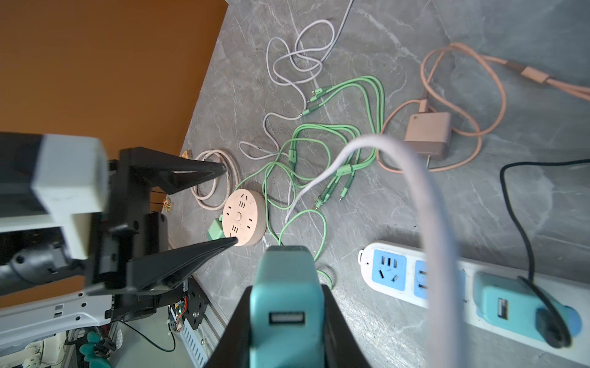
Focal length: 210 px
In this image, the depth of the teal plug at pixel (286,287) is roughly 0.072 metres.
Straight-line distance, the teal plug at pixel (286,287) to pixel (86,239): 0.160 metres.
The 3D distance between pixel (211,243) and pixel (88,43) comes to 0.620 metres.
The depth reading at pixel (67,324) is 0.334 metres.
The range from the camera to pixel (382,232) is 0.266 metres.
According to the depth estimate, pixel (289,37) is 0.436 metres from the camera.
